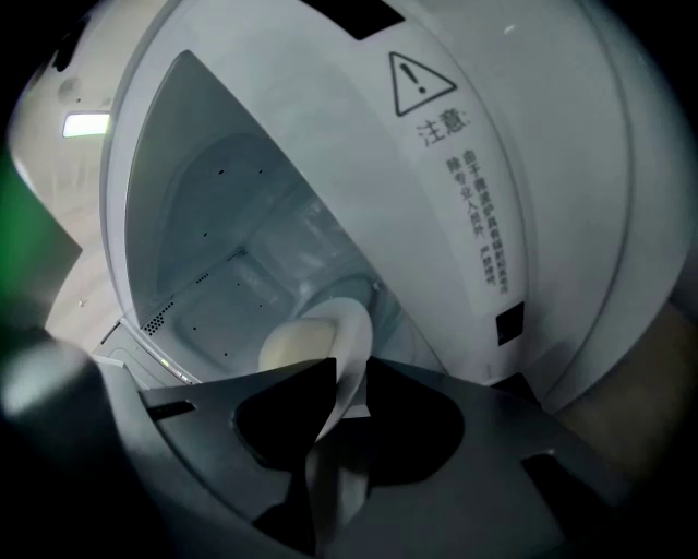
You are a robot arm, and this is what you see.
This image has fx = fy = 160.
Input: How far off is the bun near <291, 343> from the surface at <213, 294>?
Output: 22.6 centimetres.
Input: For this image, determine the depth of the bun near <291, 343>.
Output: 12.7 centimetres.
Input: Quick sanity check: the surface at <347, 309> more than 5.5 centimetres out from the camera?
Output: Yes.
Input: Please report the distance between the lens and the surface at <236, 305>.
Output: 27.7 centimetres.
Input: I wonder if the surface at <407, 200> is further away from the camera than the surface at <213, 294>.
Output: No.
